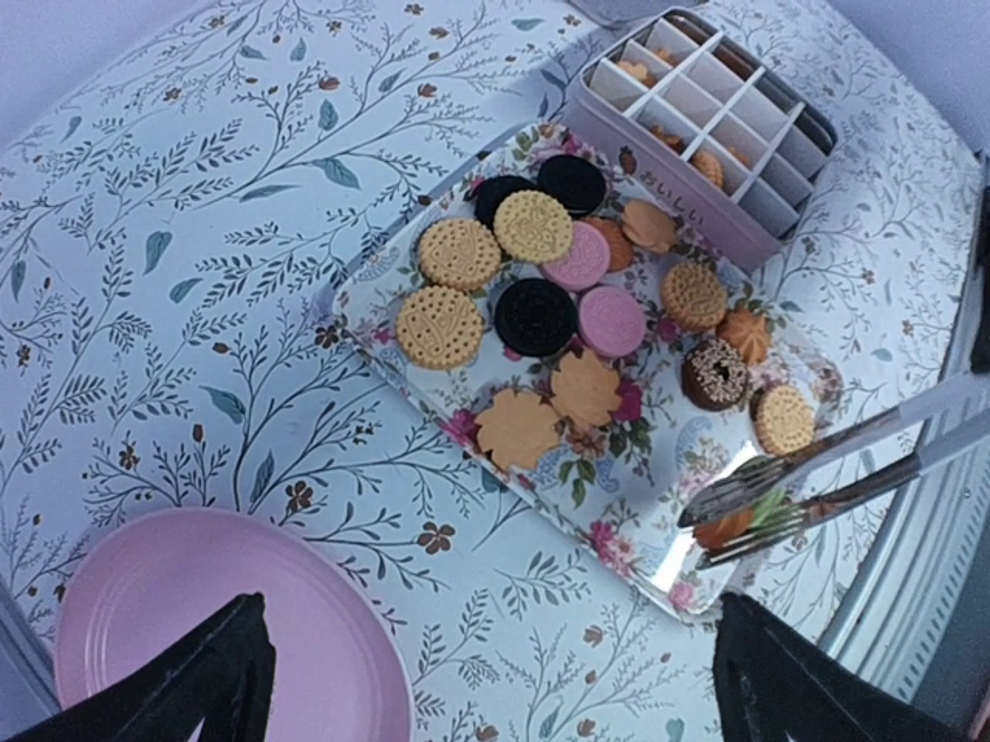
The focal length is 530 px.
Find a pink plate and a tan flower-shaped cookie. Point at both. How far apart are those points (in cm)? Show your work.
Pink plate: pixel (174, 565), depth ≈ 22.7 cm
Tan flower-shaped cookie: pixel (517, 432), depth ≈ 27.3 cm
Offset across the image ≈ 19.1 cm
Depth offset = 27.3 - 22.7 = 4.6 cm
Total distance = sqrt(offset across the image^2 + depth offset^2) = sqrt(19.1^2 + 4.6^2) = 19.6 cm
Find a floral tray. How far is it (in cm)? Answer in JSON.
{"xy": [616, 483], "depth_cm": 28.8}
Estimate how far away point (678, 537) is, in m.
0.284
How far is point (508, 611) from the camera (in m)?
0.261
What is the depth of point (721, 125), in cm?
34.0
